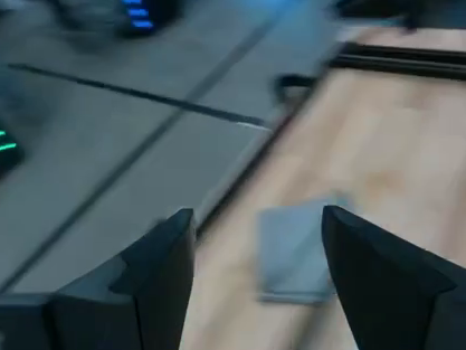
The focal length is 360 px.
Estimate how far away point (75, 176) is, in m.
2.264
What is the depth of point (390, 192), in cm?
58.6
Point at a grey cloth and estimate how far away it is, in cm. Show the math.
Position in the image: (293, 272)
Edge pixels: (301, 303), (304, 204)
Size in pixels = √((304 − 301)² + (303 − 204)²) = 99 px
Real size ≈ 15.6 cm
Distance = focal length × real size ÷ size in pixels = 360 × 15.6 ÷ 99 = 56.7 cm
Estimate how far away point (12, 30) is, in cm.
489.6
